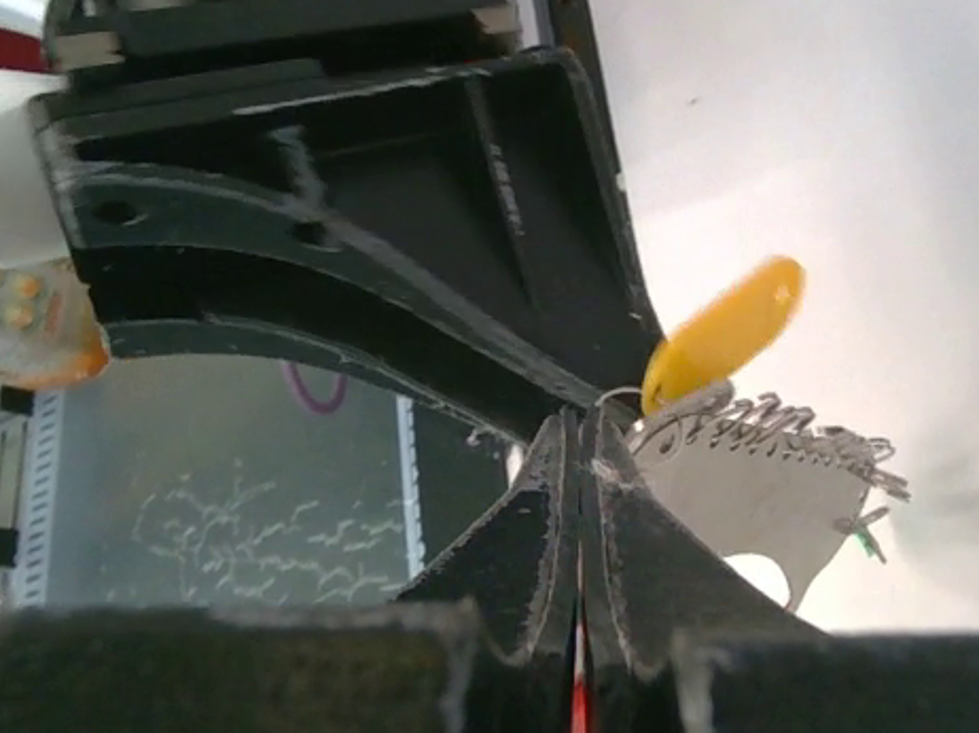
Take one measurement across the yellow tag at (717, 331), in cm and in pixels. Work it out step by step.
Real span ≈ 1.3 cm
Edges: (702, 312), (743, 366)
Span in pixels = √((743 − 702)² + (366 − 312)²) = 68 px
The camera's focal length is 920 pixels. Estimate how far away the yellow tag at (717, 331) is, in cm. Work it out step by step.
Depth = focal length × real span / span in pixels = 920 × 1.3 / 68 = 17.6 cm
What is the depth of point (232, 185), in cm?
15.3
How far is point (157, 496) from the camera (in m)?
0.618
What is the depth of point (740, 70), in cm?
49.3
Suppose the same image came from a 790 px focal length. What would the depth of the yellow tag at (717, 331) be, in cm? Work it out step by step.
Depth = focal length × real span / span in pixels = 790 × 1.3 / 68 = 15.1 cm
